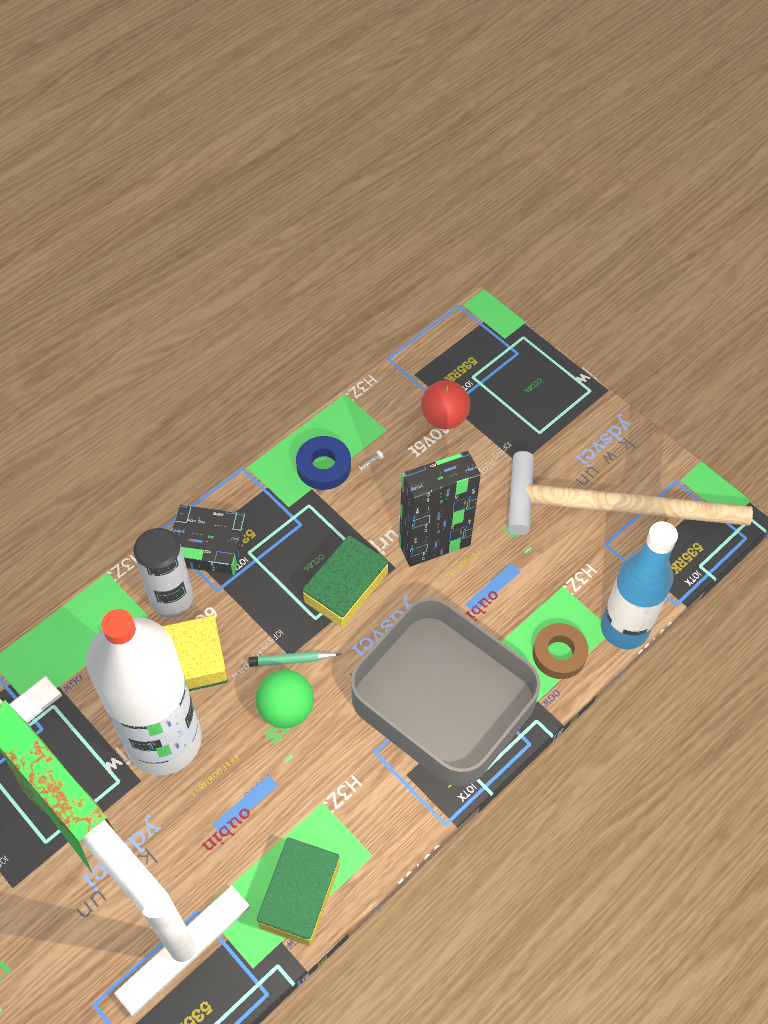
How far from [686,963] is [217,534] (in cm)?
115.5

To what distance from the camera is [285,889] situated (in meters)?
1.333

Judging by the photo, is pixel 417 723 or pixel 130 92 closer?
pixel 417 723

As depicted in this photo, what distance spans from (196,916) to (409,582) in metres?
0.467

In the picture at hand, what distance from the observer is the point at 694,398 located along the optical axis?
2.692 meters

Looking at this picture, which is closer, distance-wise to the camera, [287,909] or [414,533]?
[287,909]

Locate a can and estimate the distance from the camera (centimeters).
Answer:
[164,572], 143.2 centimeters

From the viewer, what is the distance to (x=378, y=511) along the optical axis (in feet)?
5.291

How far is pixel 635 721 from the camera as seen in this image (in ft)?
7.618

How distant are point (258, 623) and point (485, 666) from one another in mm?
279

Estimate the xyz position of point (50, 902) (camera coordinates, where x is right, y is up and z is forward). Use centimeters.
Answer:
(-36.0, -42.2, 136.1)

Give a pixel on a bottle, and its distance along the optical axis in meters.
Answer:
(640,589), 1.395 meters

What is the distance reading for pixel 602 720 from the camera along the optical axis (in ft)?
7.619

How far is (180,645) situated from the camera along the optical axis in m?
1.474

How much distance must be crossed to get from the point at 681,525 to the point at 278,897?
686 millimetres

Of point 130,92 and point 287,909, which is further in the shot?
point 130,92

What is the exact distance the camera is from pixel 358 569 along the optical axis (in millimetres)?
1531

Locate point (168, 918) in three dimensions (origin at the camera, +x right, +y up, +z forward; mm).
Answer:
(-200, -377, 1167)

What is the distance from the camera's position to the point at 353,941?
2.119 m
